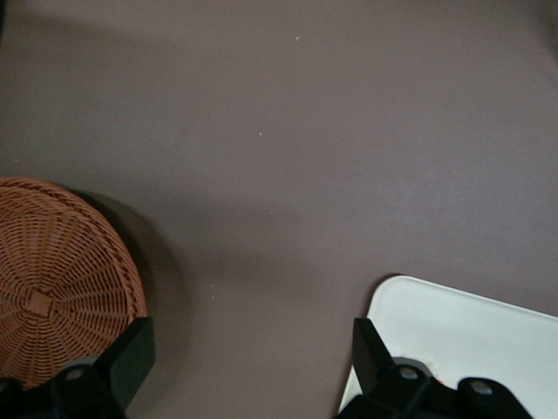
Prompt: need distance the spot at (4, 132) to the spot at (195, 86)
Give it in inches. A rough figure will do. Just the number.
Response: 10

Prompt: need distance the spot at (264, 168) to the spot at (381, 212)
Give it in inches. A rough figure will do. Just the number.
Response: 6

Prompt: need distance the spot at (278, 345) to the spot at (367, 138)
Give it in inches. A rough figure will do. Just the number.
Response: 10

Prompt: Guess how far the spot at (264, 168) is from the lens. Give it in inches. A rough figure will do. Just the number.
Response: 15

Prompt: Depth reading at the spot at (367, 138), in inches? A rough figure will do. Just the number.
Response: 15

